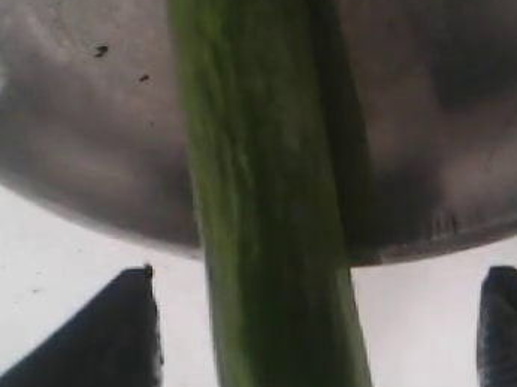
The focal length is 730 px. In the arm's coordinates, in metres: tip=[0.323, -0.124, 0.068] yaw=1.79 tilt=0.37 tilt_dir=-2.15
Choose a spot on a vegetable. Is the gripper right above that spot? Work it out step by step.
Vegetable: at (268, 175)
Going straight down, the gripper lands at: (371, 245)
Offset right in the picture: about -0.018 m
Offset up in the picture: about 0.018 m
Picture right, in the arm's axes = (cos(yaw), sin(yaw)) = (cos(1.79), sin(1.79)) = (-0.217, 0.976)
Picture up, in the arm's axes = (-sin(yaw), cos(yaw)) = (-0.976, -0.217)
Move = offset right * picture right + offset up * picture up = -0.018 * (-0.217, 0.976) + 0.018 * (-0.976, -0.217) = (-0.014, -0.021) m
New position = tip + move = (0.323, -0.124) + (-0.014, -0.021) = (0.309, -0.145) m
Length of the move = sqrt((-0.014)^2 + (-0.021)^2) = 0.025 m
Lined up (within 0.02 m)? 0.025 >= 0.02, so no
